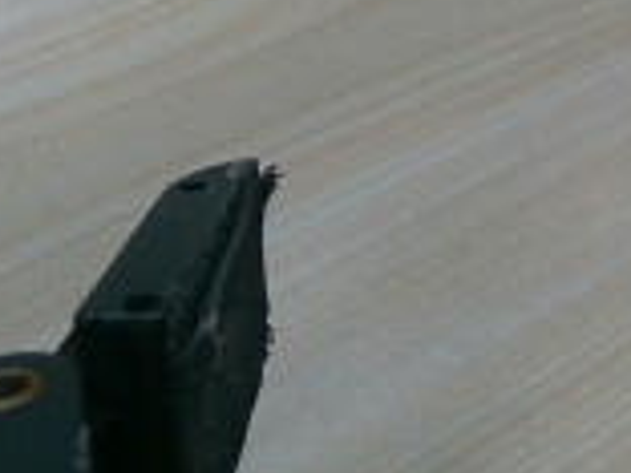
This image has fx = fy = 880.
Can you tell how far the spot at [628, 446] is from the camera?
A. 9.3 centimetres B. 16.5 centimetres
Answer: B.
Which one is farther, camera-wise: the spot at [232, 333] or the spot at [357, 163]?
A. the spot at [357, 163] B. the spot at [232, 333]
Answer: A.
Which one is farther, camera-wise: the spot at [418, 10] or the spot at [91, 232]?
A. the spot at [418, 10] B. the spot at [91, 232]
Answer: A.
